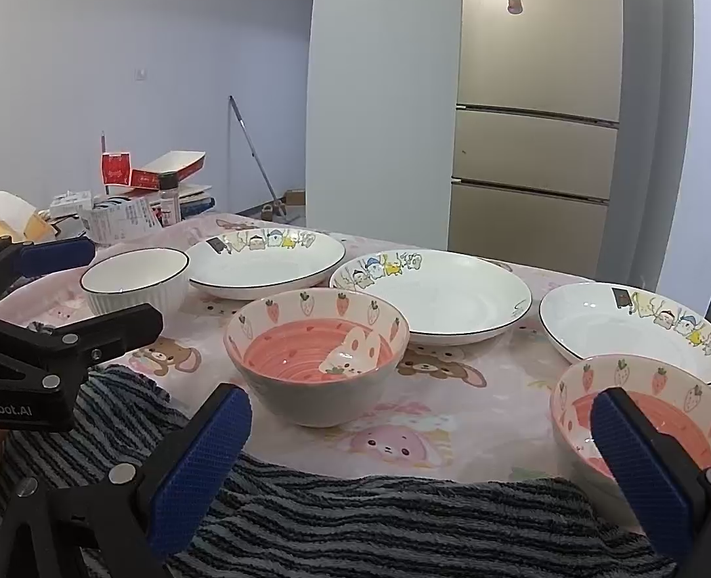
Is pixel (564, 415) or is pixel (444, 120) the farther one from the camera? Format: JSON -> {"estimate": "pixel (444, 120)"}
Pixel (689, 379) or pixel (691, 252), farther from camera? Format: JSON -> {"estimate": "pixel (691, 252)"}
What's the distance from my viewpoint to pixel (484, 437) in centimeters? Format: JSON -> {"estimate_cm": 24.1}
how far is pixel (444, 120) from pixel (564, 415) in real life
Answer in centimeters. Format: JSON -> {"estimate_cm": 172.3}
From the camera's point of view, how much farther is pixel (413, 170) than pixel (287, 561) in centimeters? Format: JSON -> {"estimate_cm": 170.9}
